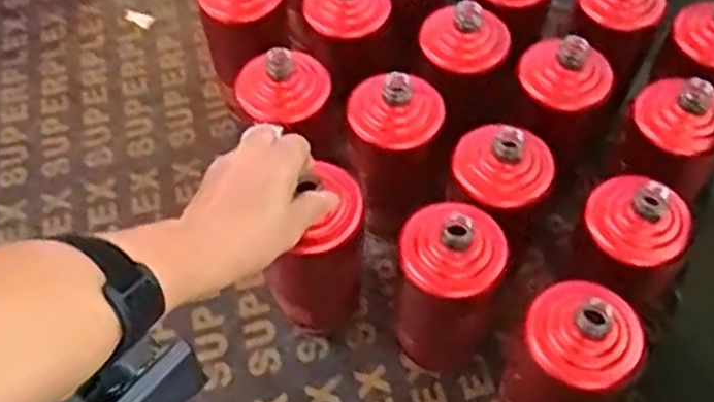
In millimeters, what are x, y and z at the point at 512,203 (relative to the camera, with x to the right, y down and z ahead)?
(124, 2, 604)

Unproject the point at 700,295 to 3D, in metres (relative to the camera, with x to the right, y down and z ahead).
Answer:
(0.493, 0.136, 1.087)

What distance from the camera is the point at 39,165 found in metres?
0.78

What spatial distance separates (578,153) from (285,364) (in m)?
0.36

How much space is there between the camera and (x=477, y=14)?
655 millimetres

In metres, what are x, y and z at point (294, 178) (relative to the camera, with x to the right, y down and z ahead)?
(-0.042, -0.015, 0.506)

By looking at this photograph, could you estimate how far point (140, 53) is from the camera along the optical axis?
2.846ft

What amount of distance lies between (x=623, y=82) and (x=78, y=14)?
598 mm

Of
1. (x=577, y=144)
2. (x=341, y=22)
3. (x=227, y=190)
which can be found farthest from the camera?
(x=577, y=144)

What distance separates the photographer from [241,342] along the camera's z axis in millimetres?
689

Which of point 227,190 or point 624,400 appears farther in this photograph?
point 624,400

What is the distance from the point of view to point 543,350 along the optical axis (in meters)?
0.52

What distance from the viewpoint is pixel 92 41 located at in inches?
33.85

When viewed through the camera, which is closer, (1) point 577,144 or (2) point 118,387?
(2) point 118,387

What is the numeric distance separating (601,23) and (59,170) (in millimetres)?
558

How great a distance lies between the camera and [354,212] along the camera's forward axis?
1.855ft

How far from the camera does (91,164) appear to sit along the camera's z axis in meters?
0.78

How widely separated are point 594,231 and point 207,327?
351 mm

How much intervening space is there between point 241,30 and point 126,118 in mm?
165

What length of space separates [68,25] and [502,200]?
552mm

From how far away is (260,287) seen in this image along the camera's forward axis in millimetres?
720

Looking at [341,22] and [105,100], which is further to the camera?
[105,100]

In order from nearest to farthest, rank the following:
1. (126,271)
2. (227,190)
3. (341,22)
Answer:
(126,271) → (227,190) → (341,22)
